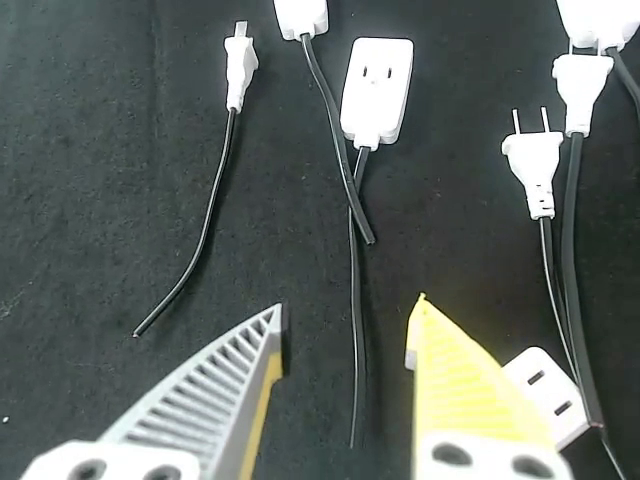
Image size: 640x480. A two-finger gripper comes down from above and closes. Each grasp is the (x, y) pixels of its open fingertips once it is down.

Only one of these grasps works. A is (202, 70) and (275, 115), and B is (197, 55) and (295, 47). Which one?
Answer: B

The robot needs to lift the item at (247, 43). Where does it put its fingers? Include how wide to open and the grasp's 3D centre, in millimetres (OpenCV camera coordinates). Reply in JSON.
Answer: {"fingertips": [[209, 91], [264, 95]], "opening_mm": 32, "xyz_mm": [-40, -77, 250]}

